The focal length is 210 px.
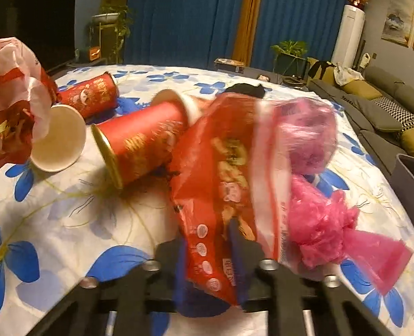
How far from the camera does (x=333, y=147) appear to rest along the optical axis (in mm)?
198

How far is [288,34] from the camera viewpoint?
2425 mm

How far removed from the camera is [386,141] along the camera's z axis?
1.078 m

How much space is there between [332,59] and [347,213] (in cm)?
333.7

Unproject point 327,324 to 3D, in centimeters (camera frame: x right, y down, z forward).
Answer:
(3.9, 5.0, 4.5)

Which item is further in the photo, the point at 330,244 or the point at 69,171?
the point at 69,171

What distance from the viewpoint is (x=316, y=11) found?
210.0 cm

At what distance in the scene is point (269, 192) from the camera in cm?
12.9

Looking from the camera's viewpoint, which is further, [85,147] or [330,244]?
[85,147]

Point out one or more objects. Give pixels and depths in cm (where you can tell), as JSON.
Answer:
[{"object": "red snack bag", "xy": [227, 171], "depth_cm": 12.9}, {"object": "black bag", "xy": [245, 89]}, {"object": "flowered tablecloth", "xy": [40, 225], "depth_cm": 12.9}, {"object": "pink plastic bag", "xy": [318, 197]}]

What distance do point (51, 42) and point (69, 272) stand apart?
1.858m

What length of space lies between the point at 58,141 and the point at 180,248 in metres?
0.182

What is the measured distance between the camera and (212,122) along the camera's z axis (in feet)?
0.468

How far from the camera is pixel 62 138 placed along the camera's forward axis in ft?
0.597

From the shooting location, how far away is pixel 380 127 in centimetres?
116.8

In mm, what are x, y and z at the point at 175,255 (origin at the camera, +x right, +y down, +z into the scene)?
(-13, 37, 84)

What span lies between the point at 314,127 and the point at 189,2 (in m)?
3.128

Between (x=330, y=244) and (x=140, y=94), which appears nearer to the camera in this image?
(x=330, y=244)
